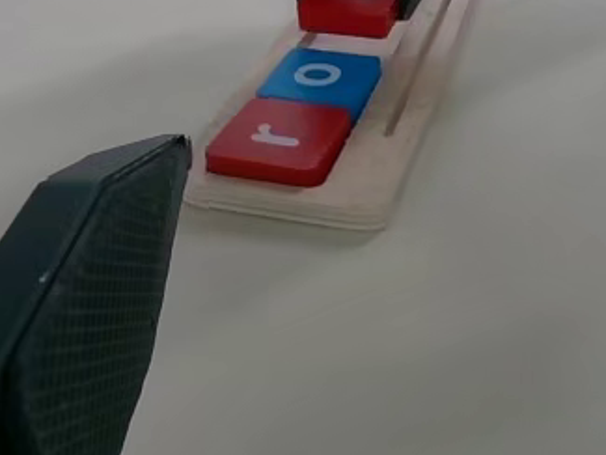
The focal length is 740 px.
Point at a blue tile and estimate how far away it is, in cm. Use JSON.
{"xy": [310, 77], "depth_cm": 20.9}
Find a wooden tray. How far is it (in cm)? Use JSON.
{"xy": [357, 198], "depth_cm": 17.2}
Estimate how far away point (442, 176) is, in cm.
19.1
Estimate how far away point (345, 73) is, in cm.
21.1
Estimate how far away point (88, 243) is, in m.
0.07
